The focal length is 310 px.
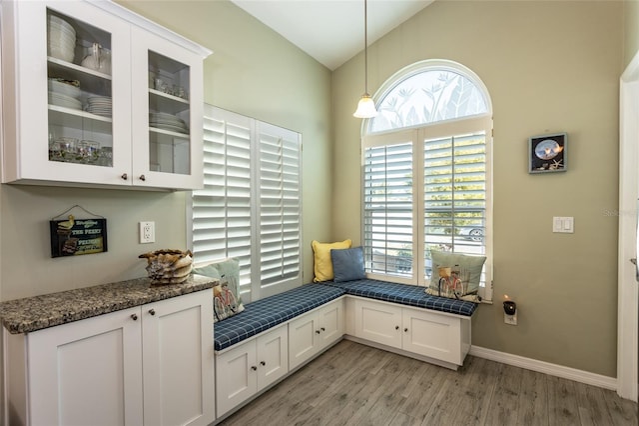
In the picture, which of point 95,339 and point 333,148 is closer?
point 95,339

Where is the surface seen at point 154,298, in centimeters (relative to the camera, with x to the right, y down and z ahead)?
(-82, 42, 155)

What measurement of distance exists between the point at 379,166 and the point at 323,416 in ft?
7.59

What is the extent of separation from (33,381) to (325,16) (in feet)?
10.4

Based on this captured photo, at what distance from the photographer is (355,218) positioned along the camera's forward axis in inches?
138

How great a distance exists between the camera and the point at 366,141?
11.3 feet

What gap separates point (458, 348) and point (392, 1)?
306 centimetres

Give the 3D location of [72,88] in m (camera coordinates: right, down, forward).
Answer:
(-1.16, -0.59, 1.47)

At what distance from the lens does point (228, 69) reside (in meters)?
2.46

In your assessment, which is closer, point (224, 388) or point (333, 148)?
point (224, 388)

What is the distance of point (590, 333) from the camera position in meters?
2.35

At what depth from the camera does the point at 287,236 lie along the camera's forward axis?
301 centimetres

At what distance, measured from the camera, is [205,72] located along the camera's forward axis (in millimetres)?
2283

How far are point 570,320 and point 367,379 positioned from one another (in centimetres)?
163

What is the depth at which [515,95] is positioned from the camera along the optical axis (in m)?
2.59

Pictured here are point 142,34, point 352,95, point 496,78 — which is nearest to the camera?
point 142,34

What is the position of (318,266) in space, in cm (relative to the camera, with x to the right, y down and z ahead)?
(-2, 57, 332)

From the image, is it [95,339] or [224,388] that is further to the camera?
[224,388]

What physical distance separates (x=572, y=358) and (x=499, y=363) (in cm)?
51

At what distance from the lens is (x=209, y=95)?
2309mm

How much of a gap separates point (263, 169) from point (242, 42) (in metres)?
1.04

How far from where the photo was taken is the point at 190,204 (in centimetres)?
218

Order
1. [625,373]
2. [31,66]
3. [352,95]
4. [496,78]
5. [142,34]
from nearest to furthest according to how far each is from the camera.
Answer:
[31,66]
[142,34]
[625,373]
[496,78]
[352,95]
